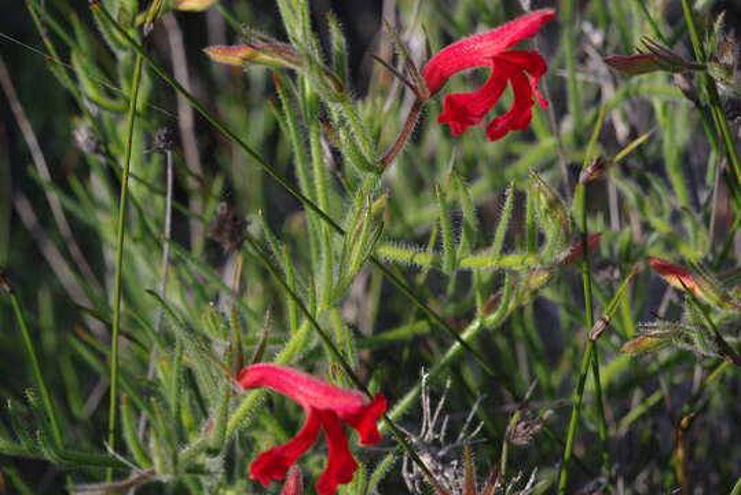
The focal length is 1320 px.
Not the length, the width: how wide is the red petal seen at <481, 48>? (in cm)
0.5 centimeters

